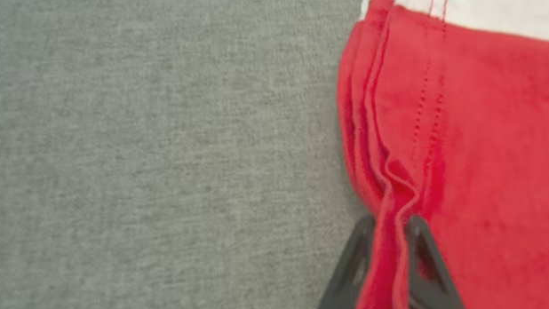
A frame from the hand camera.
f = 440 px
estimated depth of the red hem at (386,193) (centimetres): 9.8
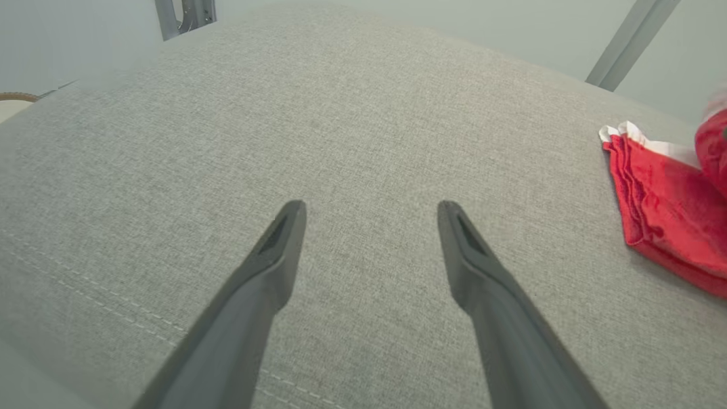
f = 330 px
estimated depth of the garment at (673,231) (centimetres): 19.5
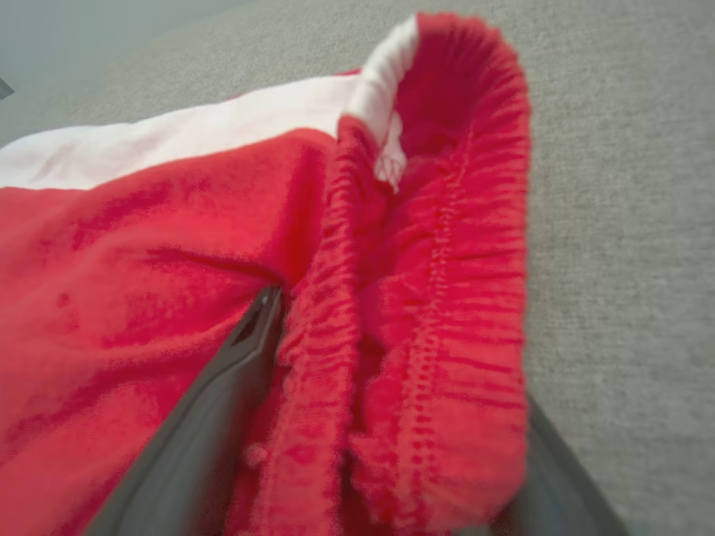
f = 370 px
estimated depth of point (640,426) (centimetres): 7.0
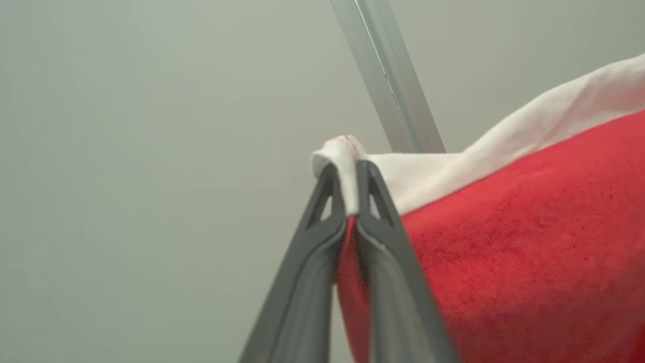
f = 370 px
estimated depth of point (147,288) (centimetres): 44.0
